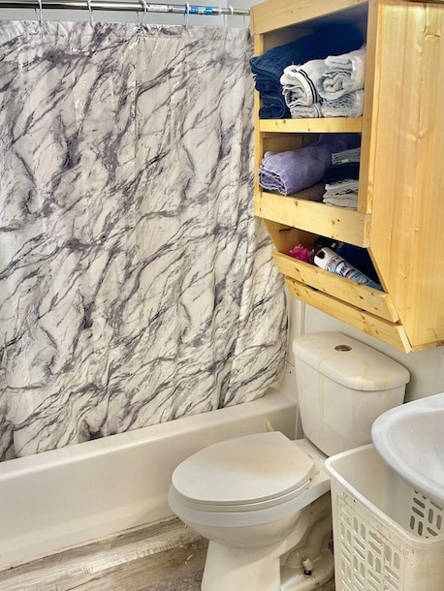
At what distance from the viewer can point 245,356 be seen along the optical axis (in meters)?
2.40

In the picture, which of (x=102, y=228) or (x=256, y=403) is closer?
(x=102, y=228)

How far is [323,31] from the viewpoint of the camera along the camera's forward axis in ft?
6.05

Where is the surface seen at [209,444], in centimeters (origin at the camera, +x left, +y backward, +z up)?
(5, -234, -58)

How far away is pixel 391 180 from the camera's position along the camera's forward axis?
5.09ft

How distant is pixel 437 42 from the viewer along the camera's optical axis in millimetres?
1492

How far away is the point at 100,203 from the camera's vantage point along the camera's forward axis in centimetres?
201

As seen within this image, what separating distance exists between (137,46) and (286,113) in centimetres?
53

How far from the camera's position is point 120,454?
2.18 meters

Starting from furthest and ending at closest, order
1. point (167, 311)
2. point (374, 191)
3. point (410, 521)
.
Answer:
point (167, 311) > point (410, 521) > point (374, 191)

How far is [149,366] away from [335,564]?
0.93 meters

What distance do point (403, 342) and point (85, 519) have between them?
1308mm

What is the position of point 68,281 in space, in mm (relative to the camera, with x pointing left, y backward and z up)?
(524, -2036, 48)

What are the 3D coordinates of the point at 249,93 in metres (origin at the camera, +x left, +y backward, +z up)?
(-0.10, -2.10, 0.71)

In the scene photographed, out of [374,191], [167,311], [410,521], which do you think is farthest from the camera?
[167,311]

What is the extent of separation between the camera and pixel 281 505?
1.79 meters

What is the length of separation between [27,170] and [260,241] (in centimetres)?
87

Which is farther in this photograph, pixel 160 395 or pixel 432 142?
pixel 160 395

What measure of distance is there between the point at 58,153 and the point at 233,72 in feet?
2.17

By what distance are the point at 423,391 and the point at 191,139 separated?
1121mm

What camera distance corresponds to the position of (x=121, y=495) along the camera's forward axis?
2223 millimetres

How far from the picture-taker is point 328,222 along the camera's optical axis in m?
1.73

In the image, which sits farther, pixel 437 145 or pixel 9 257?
pixel 9 257
